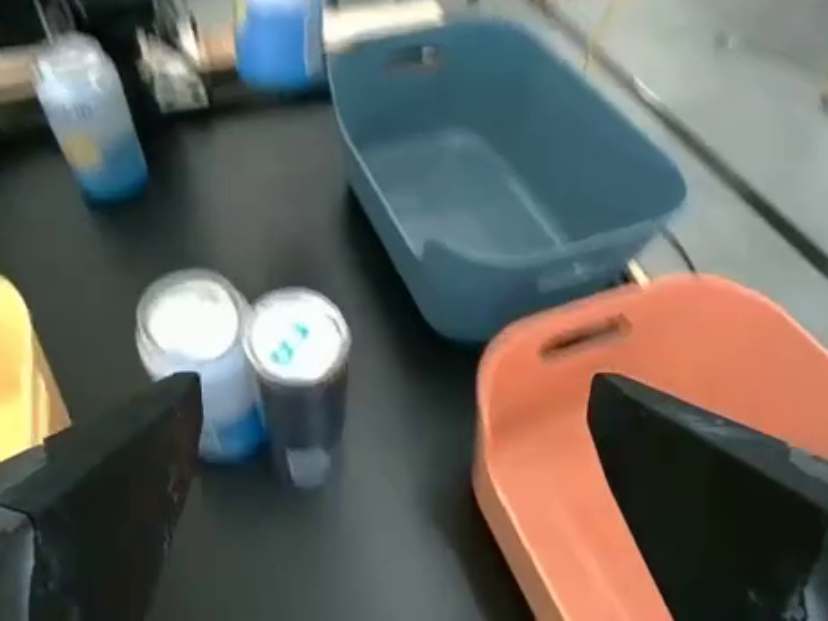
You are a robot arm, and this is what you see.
### As the camera sees it, are both 'the gripper isn't right of the silver can at (193, 306)' and 'the silver can at (193, 306) isn't left of the gripper' true?
1: no 2: yes
1

### If a marble started at the silver can at (193, 306) and rolled straight toward the left edge of the photo, would it cross the photo's centre line?
1: no 2: yes
1

